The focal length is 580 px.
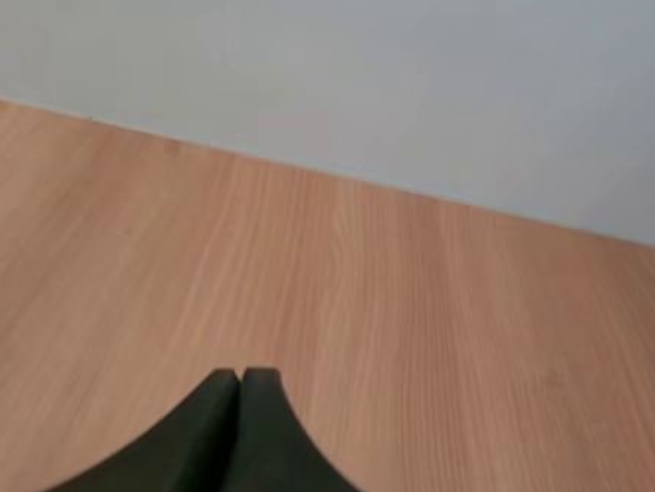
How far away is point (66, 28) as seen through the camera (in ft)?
1.317

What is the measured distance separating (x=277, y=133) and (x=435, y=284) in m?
0.168

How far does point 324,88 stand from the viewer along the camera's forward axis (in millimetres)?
417

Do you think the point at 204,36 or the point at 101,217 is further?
the point at 204,36

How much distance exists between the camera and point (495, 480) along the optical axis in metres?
0.282

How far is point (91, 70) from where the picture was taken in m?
0.421

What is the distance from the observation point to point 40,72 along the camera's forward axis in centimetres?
42.5

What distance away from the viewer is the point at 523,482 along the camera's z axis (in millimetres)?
285

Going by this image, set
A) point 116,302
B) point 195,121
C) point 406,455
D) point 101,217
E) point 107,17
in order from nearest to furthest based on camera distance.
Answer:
1. point 406,455
2. point 116,302
3. point 101,217
4. point 107,17
5. point 195,121

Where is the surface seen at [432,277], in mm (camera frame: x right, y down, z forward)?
(71, 21, 393)

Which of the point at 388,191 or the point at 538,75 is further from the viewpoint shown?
the point at 388,191

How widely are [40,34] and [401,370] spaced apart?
13.56 inches

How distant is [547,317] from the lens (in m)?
0.386

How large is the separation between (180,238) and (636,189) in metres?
0.348

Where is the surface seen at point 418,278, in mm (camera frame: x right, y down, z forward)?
(60, 22, 388)

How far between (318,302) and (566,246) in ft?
0.740

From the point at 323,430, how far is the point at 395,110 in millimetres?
243

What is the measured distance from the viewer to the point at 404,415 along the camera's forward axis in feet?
0.985

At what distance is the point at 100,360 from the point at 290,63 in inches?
9.45

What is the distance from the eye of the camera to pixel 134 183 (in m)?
0.400

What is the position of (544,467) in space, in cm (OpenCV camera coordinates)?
(10.9, 11.2, 29.5)

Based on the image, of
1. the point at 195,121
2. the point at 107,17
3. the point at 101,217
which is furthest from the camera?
the point at 195,121

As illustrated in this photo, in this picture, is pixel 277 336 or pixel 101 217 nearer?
pixel 277 336
